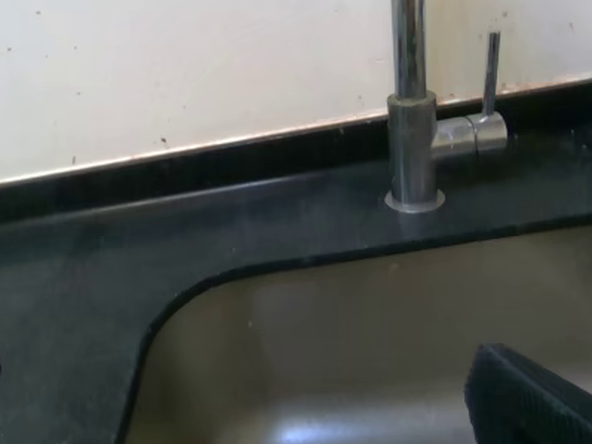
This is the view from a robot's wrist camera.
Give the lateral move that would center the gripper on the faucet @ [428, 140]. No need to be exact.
Right by 15 cm
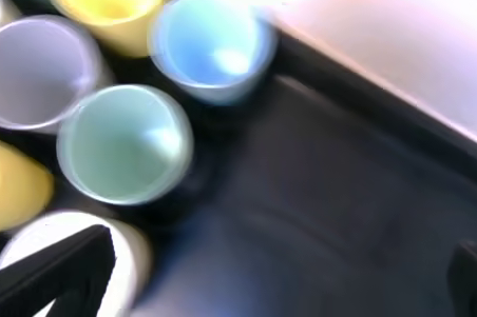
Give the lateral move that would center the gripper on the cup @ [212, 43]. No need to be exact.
Left by 5 cm
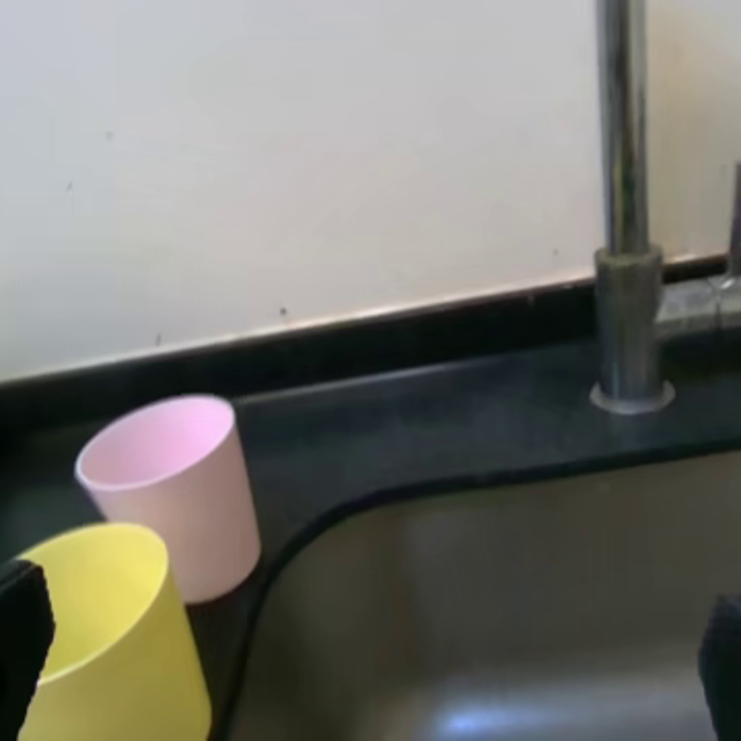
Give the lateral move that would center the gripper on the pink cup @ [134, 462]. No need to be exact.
Left by 12 cm
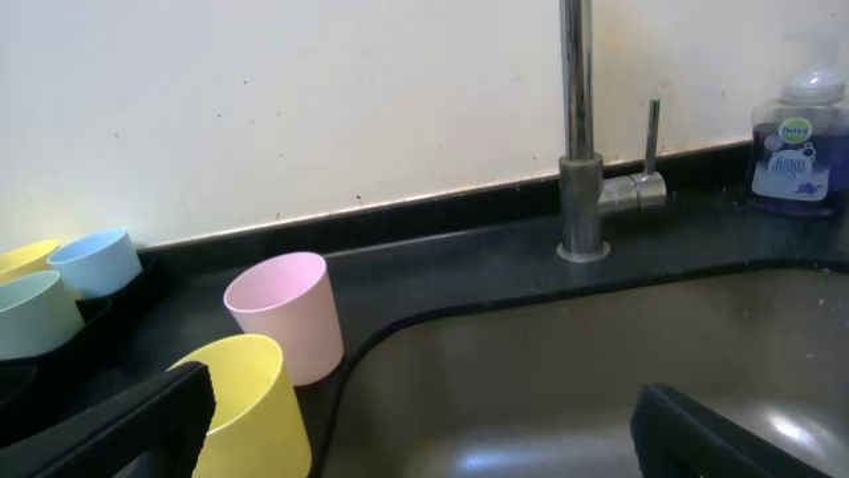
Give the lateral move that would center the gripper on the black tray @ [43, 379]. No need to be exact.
Left by 31 cm
